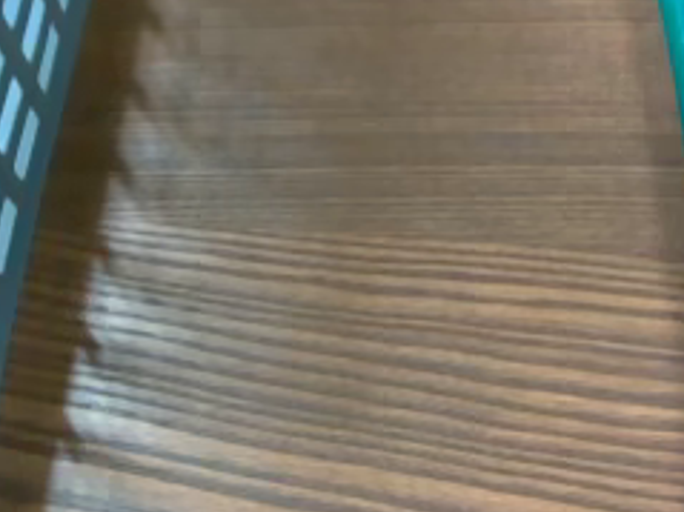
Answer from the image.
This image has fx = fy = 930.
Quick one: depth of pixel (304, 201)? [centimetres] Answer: 37.7
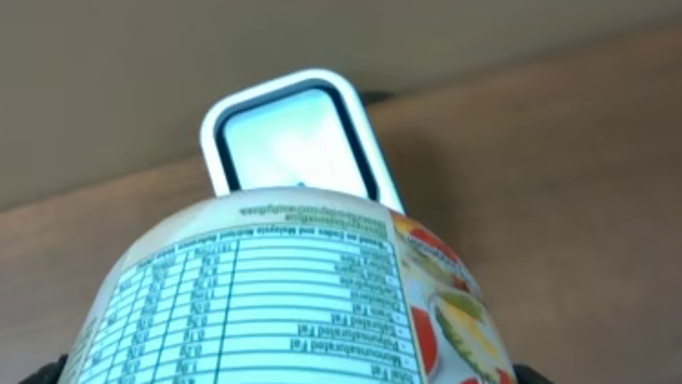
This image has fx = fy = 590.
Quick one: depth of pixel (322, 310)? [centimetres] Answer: 7.2
